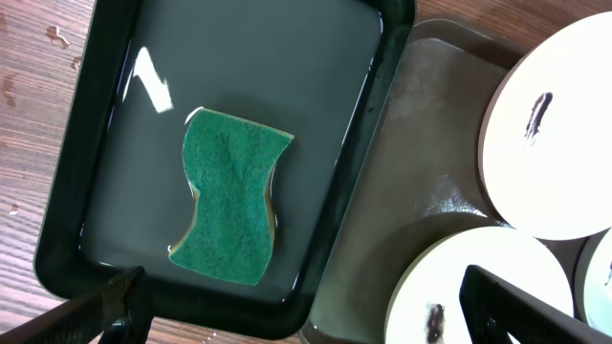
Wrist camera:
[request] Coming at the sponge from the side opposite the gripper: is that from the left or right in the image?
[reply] Left.
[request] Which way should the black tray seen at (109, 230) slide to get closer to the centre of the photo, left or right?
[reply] Right.
